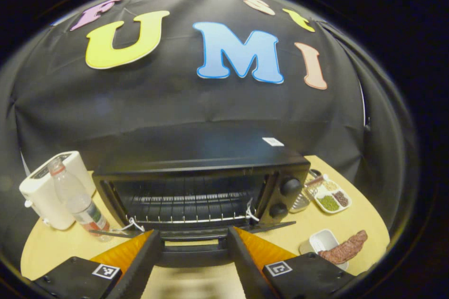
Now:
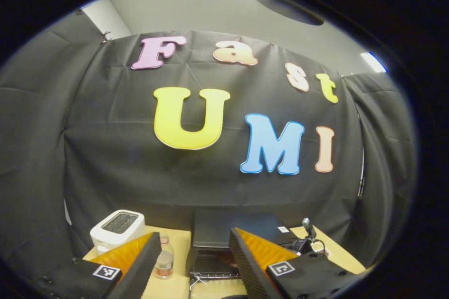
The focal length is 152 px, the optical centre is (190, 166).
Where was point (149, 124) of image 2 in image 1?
[82, 58]
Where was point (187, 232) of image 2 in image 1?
hidden
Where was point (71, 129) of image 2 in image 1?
[18, 99]
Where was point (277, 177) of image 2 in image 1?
[254, 85]
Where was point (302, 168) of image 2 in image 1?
[287, 78]
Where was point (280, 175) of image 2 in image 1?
[257, 83]
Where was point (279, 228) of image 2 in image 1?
[265, 139]
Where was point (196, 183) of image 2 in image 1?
[141, 103]
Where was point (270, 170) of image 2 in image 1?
[242, 75]
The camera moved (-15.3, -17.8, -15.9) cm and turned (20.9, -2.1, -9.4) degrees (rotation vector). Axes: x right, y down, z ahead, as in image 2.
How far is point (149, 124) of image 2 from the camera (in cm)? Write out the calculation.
In image 1: (82, 58)
Lens distortion: too large to triangulate
Depth ≈ 65.3 cm
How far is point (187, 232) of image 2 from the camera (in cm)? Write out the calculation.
In image 1: hidden, so can't triangulate
Depth ≈ 73.3 cm
